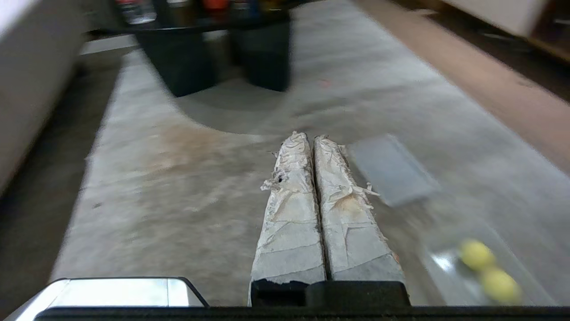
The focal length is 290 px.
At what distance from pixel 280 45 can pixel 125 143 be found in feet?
2.420

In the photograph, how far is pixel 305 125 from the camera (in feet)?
3.715

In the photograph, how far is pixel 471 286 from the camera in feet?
2.231

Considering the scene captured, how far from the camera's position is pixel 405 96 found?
1.220m

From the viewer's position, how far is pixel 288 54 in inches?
45.74

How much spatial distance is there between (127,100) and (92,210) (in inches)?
25.73

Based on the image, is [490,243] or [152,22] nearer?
[490,243]

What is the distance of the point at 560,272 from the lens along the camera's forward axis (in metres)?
0.688

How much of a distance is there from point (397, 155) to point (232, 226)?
23.66 inches

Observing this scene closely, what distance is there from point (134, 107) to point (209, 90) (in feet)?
1.154

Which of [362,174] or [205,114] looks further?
[205,114]

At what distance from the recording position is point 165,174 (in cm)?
102.2

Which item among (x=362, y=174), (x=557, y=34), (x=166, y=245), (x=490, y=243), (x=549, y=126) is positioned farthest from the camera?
(x=557, y=34)

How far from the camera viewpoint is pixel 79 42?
56.34 inches

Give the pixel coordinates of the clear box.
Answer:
[449, 263]

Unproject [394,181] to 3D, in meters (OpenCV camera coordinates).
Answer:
(0.351, 0.061, 0.912)

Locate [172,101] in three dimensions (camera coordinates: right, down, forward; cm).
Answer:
(-53.0, -28.7, 134.5)

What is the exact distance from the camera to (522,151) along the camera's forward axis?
958mm
